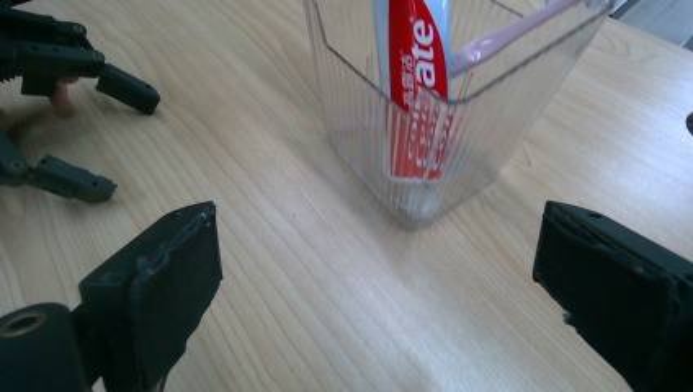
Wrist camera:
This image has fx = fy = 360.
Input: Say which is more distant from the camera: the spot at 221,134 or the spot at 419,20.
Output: I think the spot at 221,134.
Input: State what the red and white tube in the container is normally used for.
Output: Brushing teeth.
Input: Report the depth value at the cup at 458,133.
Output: 0.145 meters.
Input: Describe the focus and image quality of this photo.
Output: The photo is slightly soft and grainy, but the main objects are still easy to make out.
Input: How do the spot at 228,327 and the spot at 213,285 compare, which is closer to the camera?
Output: It's the spot at 213,285.
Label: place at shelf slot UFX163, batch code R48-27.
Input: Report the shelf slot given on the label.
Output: The shelf slot is UFX163.
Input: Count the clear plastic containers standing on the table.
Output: There is one clear plastic container on the table.
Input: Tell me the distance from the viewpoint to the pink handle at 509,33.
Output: The pink handle at 509,33 sits about 0.170 meters away.
